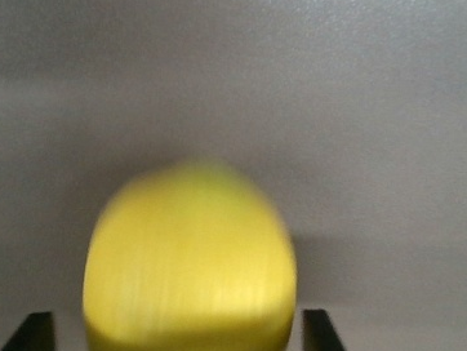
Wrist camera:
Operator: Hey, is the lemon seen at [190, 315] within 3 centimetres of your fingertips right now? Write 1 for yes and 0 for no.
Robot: 0
